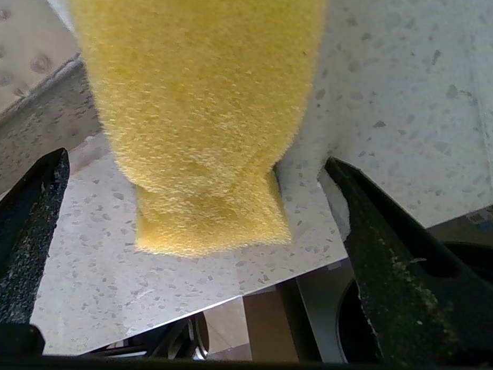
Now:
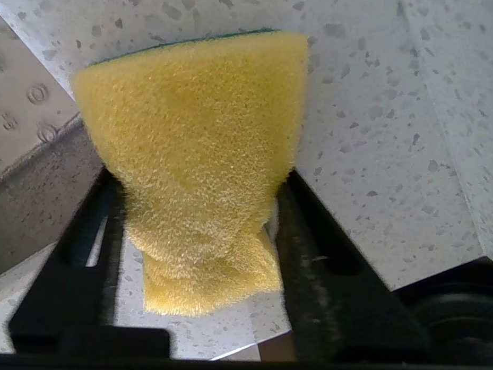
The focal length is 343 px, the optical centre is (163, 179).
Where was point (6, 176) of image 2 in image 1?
out of view
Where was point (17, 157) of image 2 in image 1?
out of view
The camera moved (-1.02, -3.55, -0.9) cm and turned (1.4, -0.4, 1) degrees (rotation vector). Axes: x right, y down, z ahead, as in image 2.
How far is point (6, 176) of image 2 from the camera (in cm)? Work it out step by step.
Match in image 1: out of view, so can't triangulate
Estimated depth ~ 32.8 cm
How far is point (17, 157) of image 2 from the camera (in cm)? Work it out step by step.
Match in image 1: out of view, so can't triangulate
Estimated depth ~ 31.9 cm
